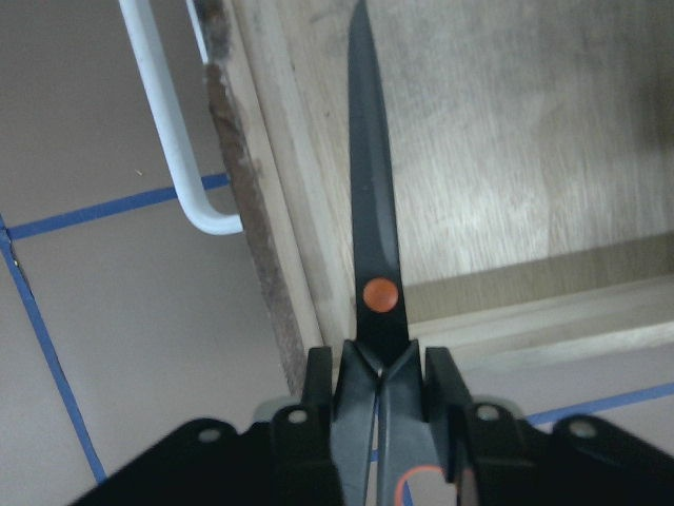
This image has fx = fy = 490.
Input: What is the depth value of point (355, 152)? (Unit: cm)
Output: Measured from the camera, point (355, 152) is 15.0 centimetres away.
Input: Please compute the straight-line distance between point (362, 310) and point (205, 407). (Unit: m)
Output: The actual distance between point (362, 310) and point (205, 407) is close to 0.280 metres.
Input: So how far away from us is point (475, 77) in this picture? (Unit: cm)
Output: From the lens, point (475, 77) is about 27.3 centimetres away.
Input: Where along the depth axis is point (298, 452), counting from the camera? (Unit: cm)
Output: The z-distance from the camera to point (298, 452) is 9.3 centimetres.
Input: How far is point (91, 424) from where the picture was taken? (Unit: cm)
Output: Seen from the camera, point (91, 424) lies at a depth of 38.7 centimetres.
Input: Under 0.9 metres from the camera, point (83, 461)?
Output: yep
